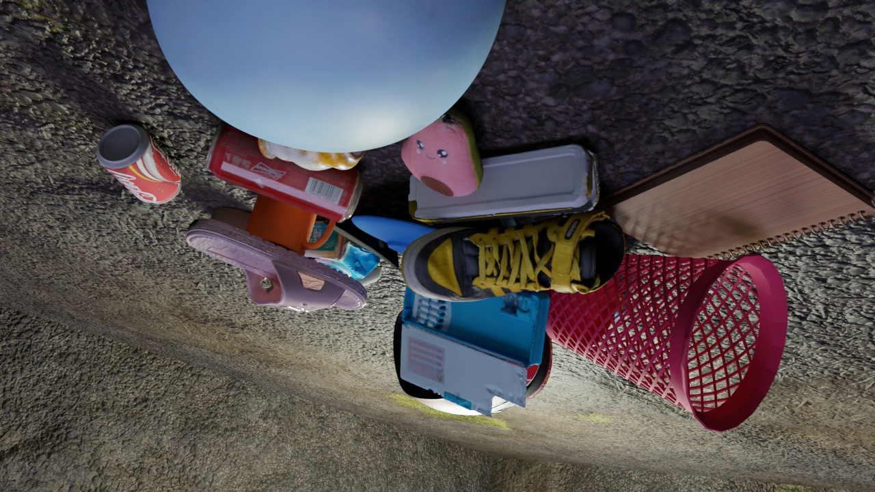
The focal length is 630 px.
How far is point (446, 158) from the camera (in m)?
0.586
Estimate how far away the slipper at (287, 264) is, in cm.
77.6
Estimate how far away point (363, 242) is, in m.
0.862
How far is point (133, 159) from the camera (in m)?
0.749
